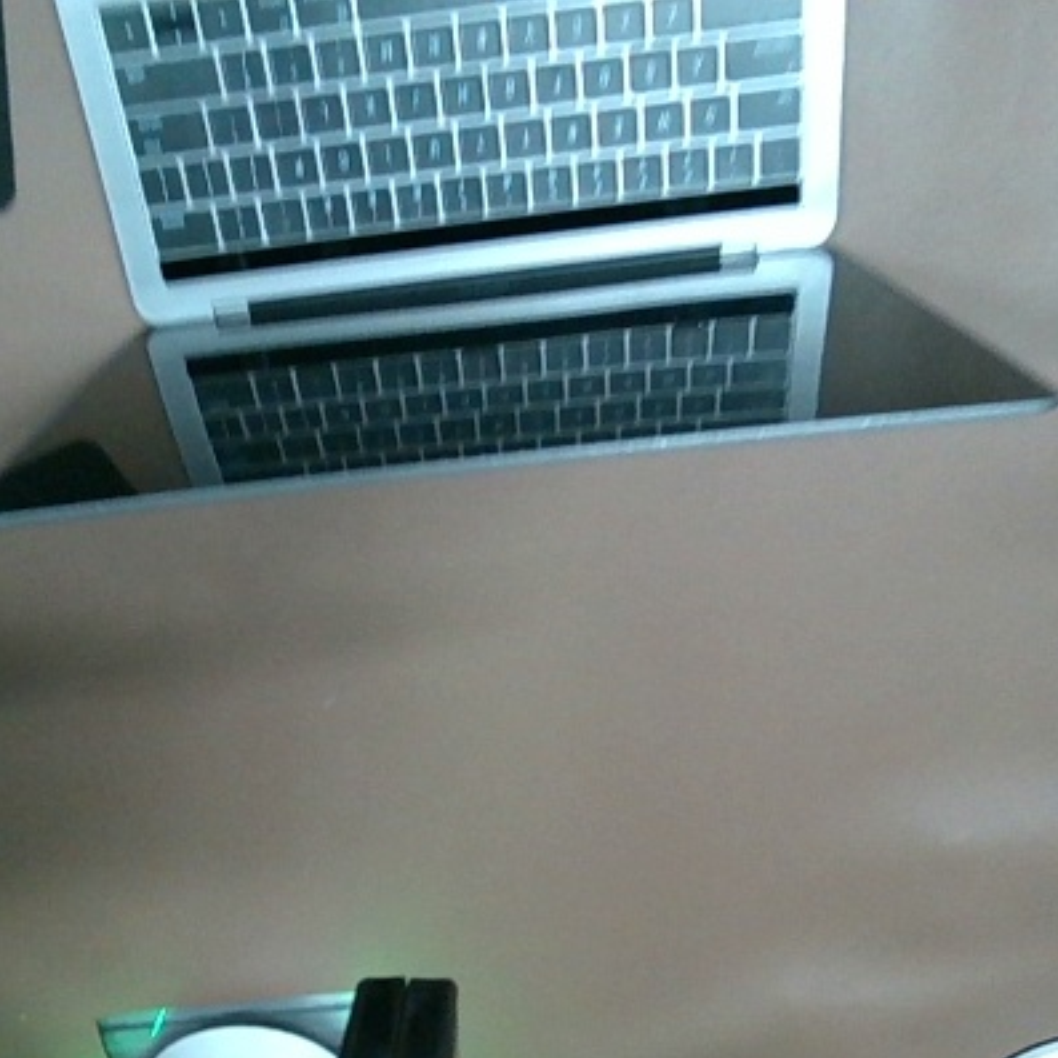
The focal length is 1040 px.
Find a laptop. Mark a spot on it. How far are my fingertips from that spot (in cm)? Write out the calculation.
Where the fingertips would meet: pixel (407, 1038), depth ≈ 16.4 cm
Laptop: pixel (430, 230), depth ≈ 43.3 cm
Forward = object depth − fingertip depth = 43.3 − 16.4 = 26.9 cm
Right of the fingertips ≈ -0.7 cm
Down from the fingertips ≈ -23.8 cm
Distance = √(forward² + right² + down²) = √(26.9² + (-0.7)² + (-23.8)²) = 35.9 cm
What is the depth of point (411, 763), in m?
0.563
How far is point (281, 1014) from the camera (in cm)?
65.1
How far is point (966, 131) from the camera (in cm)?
42.2
